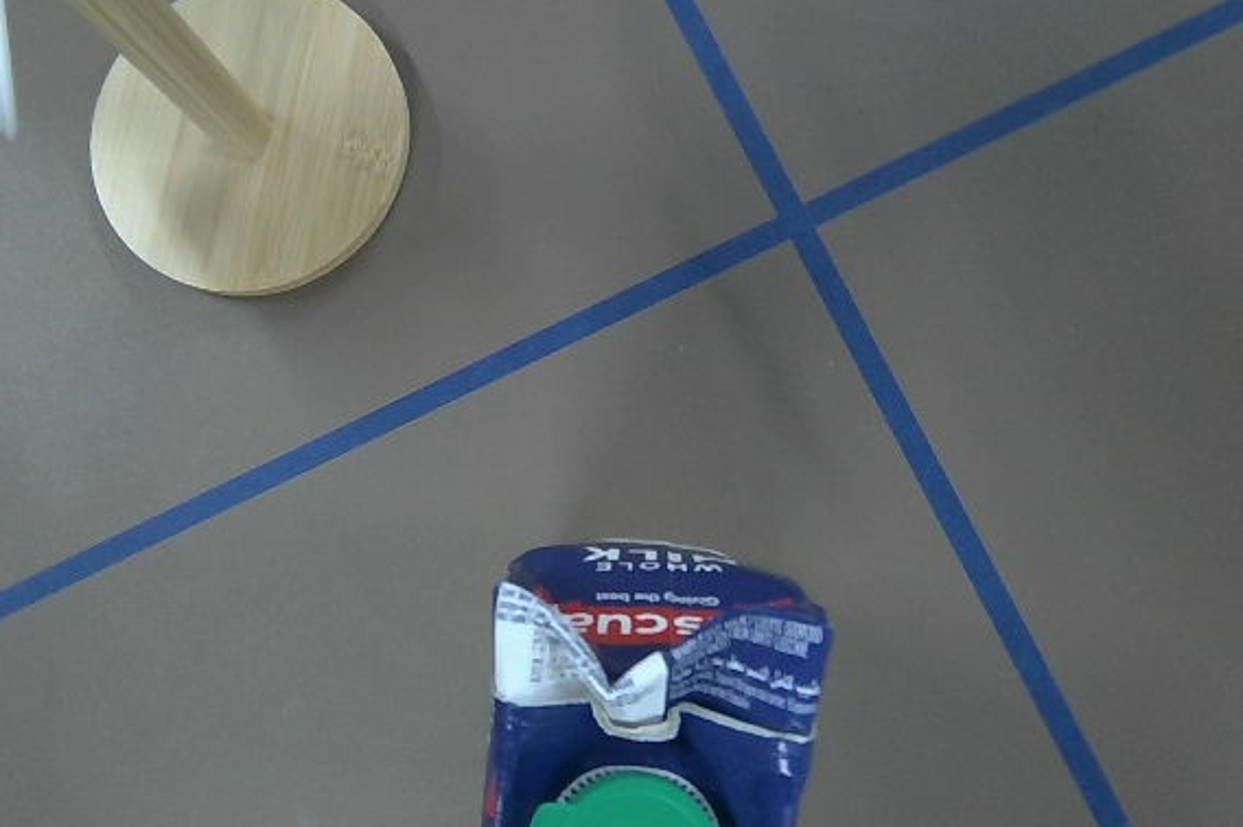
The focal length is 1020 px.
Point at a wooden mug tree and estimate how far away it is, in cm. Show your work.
Location: (248, 132)
Endpoints: (94, 112), (343, 3)
Size in pixels = √((343 - 94)² + (112 - 3)²) = 272 px
Actual size ≈ 11.1 cm
Distance from the camera = focal length × actual size / size in pixels = 1020 × 11.1 / 272 = 41.6 cm
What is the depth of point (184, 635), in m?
0.40
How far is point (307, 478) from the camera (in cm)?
40.0
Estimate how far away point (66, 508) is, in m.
0.41
